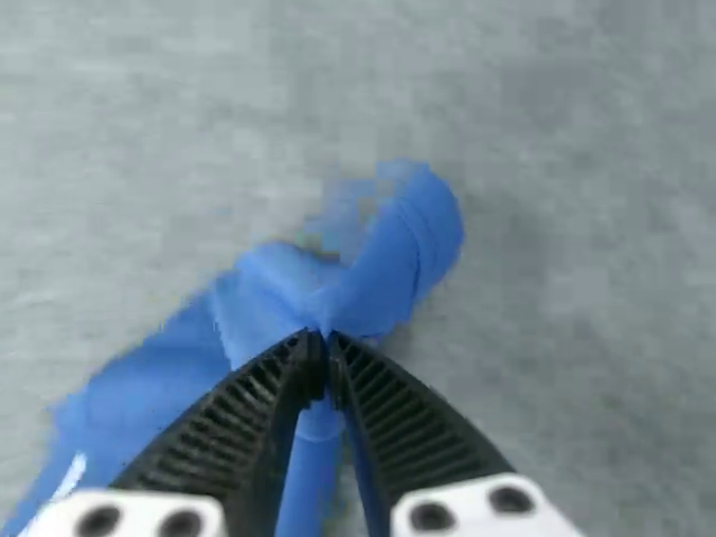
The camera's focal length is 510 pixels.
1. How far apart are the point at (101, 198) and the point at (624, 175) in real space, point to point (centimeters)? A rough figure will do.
20 centimeters or so.
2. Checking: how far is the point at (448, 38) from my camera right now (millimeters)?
178 millimeters.
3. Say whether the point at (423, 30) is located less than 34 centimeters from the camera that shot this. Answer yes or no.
Yes
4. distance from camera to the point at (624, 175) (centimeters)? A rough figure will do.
The depth is 17 centimeters.
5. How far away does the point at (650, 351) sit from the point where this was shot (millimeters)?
The point at (650, 351) sits about 180 millimeters away.
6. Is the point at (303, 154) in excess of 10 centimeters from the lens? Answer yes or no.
Yes
